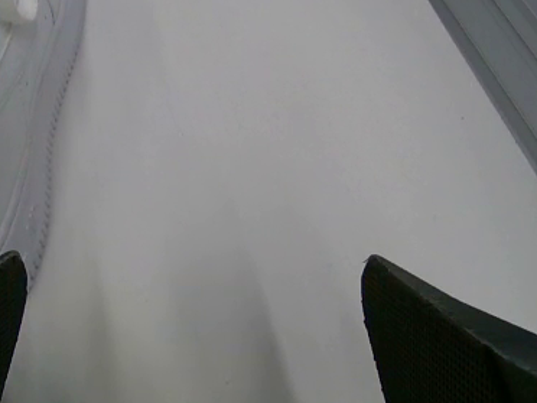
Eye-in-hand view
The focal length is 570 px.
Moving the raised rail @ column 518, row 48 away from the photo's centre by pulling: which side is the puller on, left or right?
right
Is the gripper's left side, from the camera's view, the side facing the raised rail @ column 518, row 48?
no
